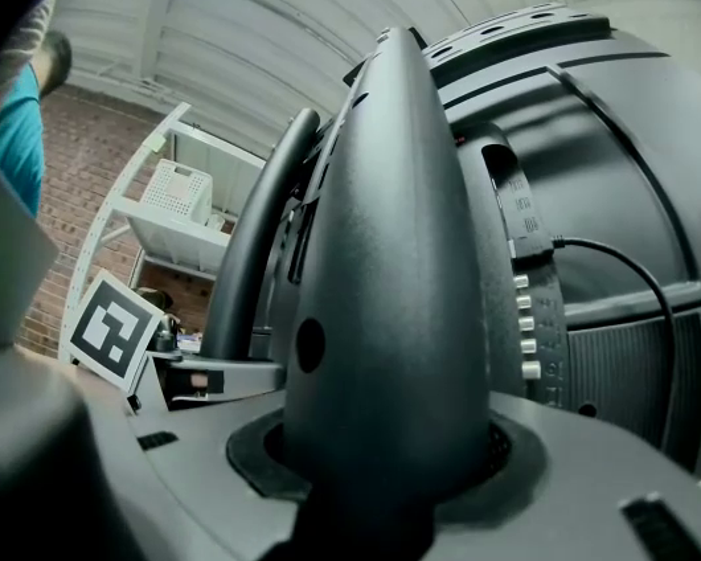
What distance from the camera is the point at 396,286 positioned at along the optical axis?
0.205 ft

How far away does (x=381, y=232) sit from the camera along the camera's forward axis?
70 mm

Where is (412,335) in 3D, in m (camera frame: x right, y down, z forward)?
(0.018, 0.017, 0.057)

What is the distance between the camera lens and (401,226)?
0.069 m

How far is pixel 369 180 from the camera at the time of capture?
8.1 cm

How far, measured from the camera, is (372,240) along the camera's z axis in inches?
2.79

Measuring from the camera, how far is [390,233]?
69mm

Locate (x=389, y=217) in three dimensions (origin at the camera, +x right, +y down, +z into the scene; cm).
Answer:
(1.4, -2.3, 7.1)

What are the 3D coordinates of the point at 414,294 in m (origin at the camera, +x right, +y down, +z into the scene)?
(0.020, 0.004, 0.061)

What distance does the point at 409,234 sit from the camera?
2.64 inches

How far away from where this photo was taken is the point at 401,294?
61 millimetres

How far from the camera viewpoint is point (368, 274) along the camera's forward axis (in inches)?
2.64
